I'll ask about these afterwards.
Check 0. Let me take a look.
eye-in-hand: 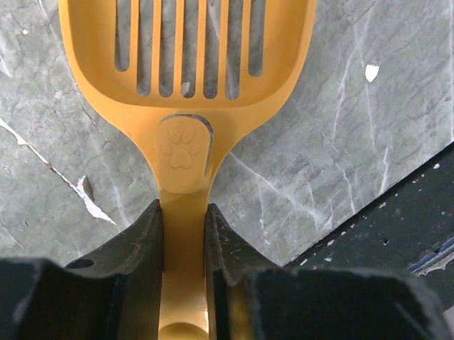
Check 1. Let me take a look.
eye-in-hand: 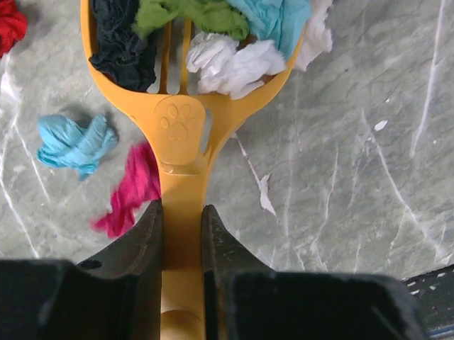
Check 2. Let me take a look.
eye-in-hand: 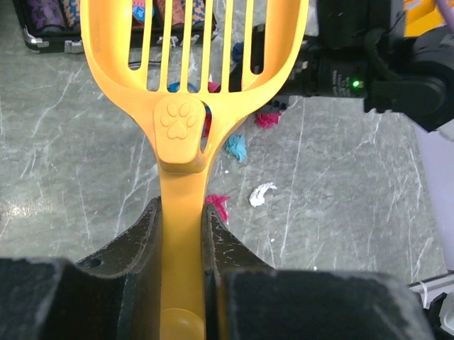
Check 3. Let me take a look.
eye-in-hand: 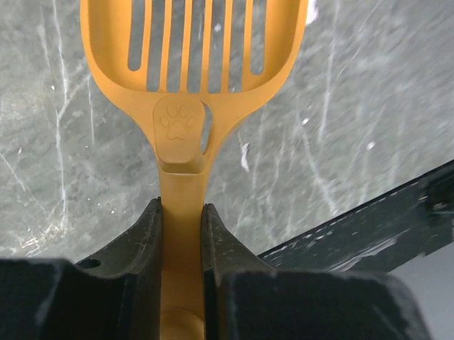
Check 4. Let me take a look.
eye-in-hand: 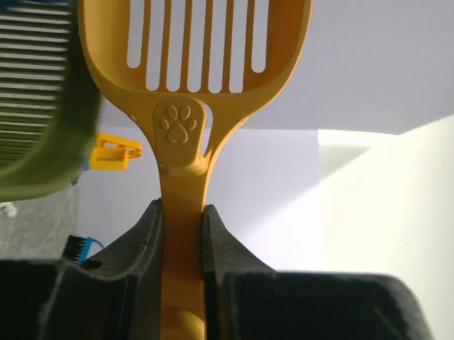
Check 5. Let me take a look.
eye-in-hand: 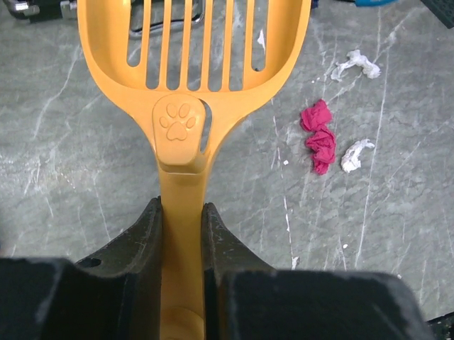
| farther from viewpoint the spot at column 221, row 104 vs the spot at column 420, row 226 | The spot at column 420, row 226 |
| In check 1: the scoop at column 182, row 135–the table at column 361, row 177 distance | 15cm |
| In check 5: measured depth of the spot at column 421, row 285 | 48cm |
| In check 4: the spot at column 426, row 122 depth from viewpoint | 108cm |
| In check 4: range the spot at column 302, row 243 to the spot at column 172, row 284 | 108cm |
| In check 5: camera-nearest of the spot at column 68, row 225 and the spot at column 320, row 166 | The spot at column 68, row 225 |
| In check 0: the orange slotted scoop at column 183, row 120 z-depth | 11cm |
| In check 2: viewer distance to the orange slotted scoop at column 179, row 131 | 11cm |
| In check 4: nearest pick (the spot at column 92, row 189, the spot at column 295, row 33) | The spot at column 295, row 33 |
